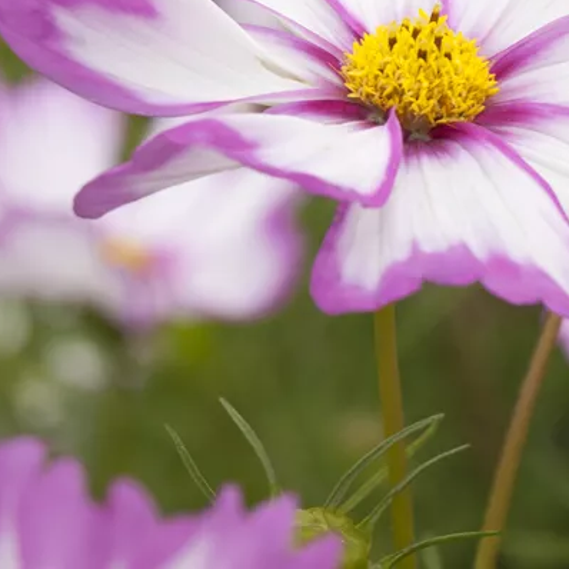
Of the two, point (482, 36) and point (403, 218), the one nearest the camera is point (403, 218).
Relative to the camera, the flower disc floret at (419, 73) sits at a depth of 8 inches.
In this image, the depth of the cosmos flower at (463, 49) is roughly 8 inches.
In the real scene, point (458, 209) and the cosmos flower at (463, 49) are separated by 1 inch, point to point.
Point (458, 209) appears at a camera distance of 7 inches.
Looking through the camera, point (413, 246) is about 7 inches away.
